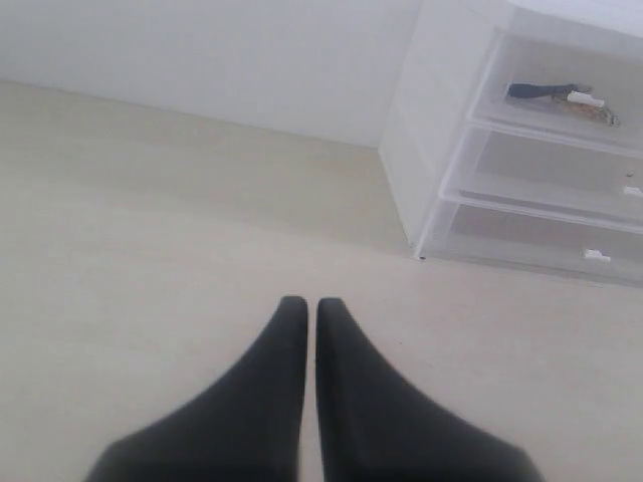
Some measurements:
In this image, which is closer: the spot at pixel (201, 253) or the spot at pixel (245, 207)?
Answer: spot at pixel (201, 253)
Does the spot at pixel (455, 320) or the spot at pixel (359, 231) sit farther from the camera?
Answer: spot at pixel (359, 231)
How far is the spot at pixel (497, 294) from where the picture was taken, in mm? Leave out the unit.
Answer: 471
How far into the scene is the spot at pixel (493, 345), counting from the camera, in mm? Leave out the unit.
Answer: 408
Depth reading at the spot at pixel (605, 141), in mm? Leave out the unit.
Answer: 440
